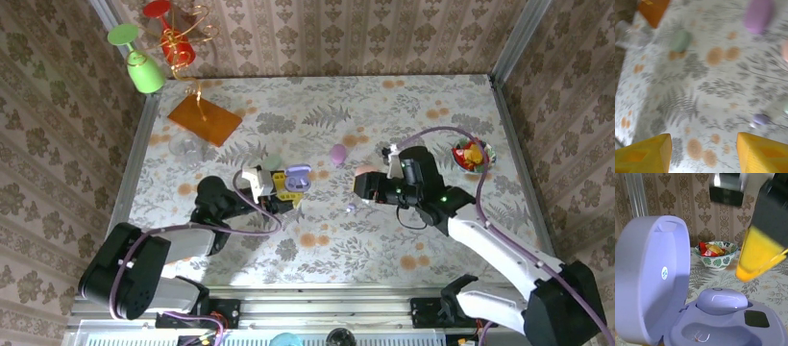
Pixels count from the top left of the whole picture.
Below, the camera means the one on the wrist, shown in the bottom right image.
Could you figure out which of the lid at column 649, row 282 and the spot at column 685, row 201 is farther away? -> The spot at column 685, row 201
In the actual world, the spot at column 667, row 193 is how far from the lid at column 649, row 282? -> About 31.1 inches
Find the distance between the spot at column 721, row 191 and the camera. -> About 9.9 inches
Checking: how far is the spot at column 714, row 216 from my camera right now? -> About 30.8 inches
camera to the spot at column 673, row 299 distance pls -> About 3.6 inches
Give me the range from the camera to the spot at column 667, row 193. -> About 32.1 inches
